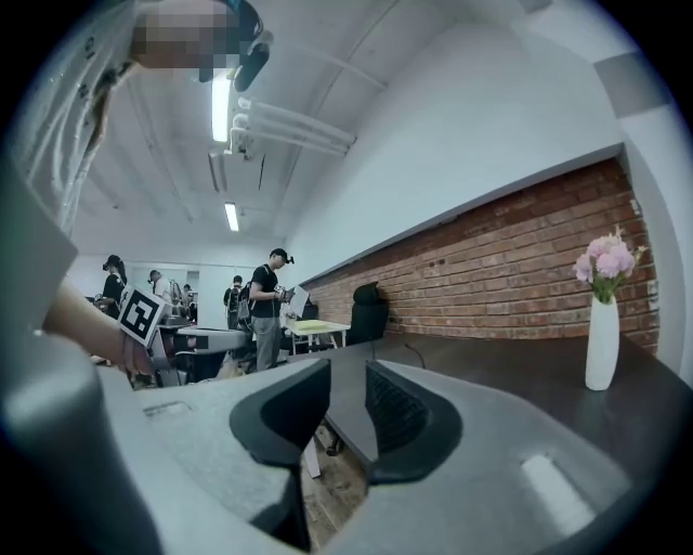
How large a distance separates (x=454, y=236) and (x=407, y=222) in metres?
0.301

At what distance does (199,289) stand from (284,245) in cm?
272.0

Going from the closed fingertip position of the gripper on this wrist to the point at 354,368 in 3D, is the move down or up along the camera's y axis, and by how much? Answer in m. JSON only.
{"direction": "down", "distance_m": 0.289}

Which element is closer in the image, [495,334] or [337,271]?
[495,334]

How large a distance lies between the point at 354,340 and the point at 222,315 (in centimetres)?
411.6

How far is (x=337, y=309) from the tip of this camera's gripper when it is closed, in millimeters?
2020

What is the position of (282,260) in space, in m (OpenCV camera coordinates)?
(-0.820, -0.213, 1.969)

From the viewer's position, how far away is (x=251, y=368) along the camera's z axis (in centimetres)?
231.0

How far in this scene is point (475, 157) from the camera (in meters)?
0.573

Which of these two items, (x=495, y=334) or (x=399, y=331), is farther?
(x=399, y=331)

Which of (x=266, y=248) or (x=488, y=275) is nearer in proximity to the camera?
(x=488, y=275)

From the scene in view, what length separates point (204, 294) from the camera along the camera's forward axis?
139.38 inches

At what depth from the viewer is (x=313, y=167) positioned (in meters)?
2.331

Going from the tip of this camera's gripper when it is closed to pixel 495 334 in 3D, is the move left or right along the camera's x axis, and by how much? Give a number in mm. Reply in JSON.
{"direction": "right", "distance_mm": 736}

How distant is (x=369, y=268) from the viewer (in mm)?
1542

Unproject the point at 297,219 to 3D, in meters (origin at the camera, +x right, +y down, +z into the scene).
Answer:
(-1.195, -1.392, 3.694)

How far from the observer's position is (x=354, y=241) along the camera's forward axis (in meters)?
1.535

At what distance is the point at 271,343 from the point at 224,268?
3442 millimetres

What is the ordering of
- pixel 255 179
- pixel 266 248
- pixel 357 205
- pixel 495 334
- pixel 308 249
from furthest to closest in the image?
pixel 266 248 → pixel 308 249 → pixel 255 179 → pixel 357 205 → pixel 495 334

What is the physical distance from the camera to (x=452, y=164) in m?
0.691

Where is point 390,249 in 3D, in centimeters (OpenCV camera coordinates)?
(35.7, -22.9, 131.2)

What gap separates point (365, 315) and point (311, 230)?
1.919 meters

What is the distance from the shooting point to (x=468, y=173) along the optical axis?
624 mm

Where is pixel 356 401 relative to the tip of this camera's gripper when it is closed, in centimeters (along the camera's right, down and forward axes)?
(3.1, 25.4, 24.0)

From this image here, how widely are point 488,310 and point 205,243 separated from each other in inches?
223.24

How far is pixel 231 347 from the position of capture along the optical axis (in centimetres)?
20.2

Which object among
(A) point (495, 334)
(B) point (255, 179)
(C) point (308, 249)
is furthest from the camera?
(C) point (308, 249)
